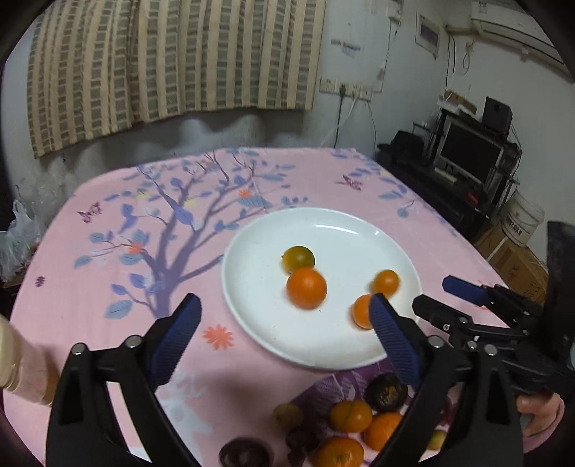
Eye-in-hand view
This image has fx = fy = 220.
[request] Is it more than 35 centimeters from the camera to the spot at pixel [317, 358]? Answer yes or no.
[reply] No
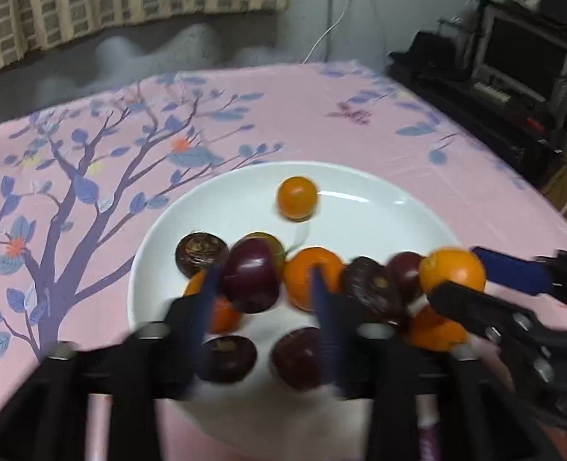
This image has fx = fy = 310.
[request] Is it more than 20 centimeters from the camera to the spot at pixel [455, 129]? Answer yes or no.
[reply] Yes
